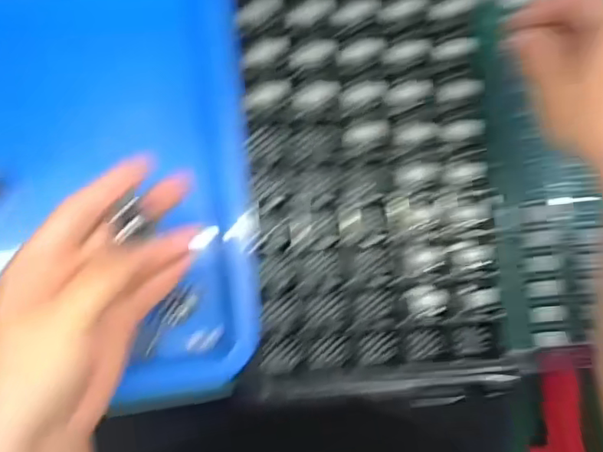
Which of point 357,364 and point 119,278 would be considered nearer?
point 119,278

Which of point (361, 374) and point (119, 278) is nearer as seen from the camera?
point (119, 278)

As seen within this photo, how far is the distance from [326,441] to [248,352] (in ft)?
0.374

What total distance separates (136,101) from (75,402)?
0.238m

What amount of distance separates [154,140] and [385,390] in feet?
0.862

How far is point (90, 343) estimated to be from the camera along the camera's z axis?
0.954 ft

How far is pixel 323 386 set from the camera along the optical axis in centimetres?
44.0

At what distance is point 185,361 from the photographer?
1.332ft

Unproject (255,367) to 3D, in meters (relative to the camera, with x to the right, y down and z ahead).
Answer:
(-0.036, 0.108, 0.429)

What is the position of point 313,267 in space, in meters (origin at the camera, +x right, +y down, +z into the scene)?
(0.009, 0.032, 0.433)

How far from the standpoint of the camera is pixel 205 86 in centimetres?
42.3

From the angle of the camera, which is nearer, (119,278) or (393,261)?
(119,278)

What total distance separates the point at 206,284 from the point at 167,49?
181mm

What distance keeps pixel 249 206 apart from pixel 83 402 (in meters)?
0.176

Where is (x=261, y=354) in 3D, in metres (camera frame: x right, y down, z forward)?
(-0.031, 0.098, 0.429)

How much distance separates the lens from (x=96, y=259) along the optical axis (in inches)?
12.00

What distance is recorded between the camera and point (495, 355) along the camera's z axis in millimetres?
453

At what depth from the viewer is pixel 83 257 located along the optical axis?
0.997ft

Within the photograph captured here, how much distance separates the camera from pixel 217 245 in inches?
16.25

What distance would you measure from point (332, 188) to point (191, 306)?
141 millimetres

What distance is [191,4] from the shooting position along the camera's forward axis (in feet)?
1.399
